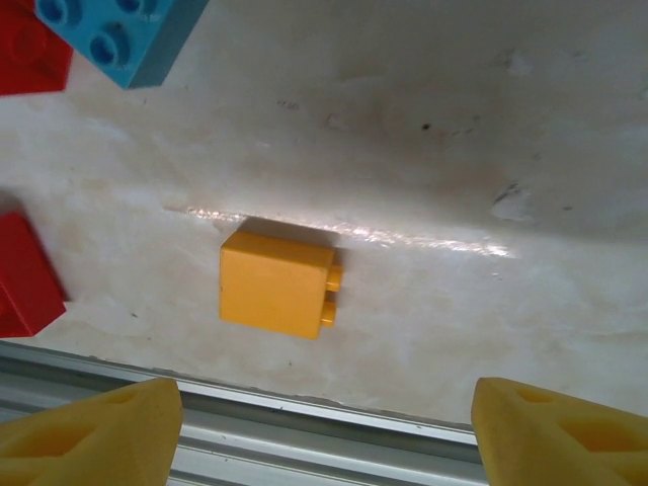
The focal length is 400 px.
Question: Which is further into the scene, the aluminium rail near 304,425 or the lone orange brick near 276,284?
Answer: aluminium rail

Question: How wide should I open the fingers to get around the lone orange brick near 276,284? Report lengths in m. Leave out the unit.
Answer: 0.046

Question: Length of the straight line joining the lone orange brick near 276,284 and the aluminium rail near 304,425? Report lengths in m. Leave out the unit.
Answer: 0.095

